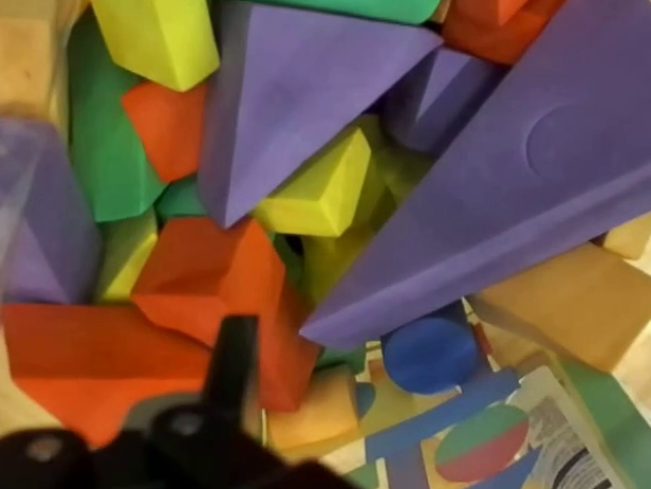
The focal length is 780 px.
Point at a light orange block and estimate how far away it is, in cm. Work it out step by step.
Pixel: (582, 302)
Edges: (547, 347), (590, 244)
Apparent size = √((590 - 547)² + (347 - 244)²) = 112 px
Physical size ≈ 3.9 cm
Depth = focal length · physical size / apparent size = 780 · 3.9 / 112 = 27.2 cm
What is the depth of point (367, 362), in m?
0.346
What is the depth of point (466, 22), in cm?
26.7
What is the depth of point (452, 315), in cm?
30.6
